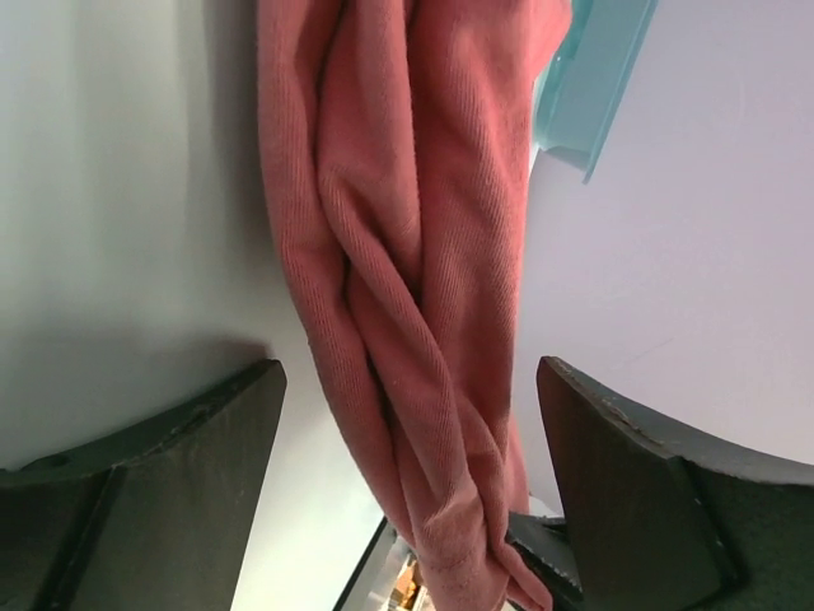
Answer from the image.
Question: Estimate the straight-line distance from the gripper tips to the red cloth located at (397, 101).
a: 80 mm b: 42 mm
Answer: a

